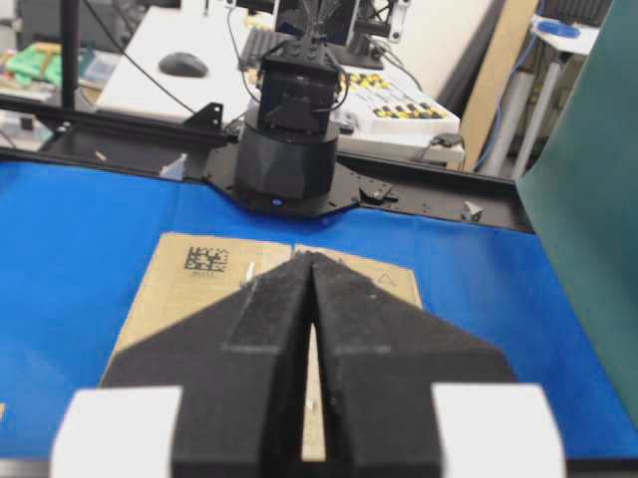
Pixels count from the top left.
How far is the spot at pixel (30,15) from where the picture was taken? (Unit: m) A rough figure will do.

around 3.15m

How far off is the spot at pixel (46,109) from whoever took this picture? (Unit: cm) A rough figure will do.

around 92cm

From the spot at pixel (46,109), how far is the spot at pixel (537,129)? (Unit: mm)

around 2201mm

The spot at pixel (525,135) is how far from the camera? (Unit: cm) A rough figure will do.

around 271cm

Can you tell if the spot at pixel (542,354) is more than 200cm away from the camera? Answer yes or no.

no

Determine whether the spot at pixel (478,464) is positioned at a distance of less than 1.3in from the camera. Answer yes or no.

no

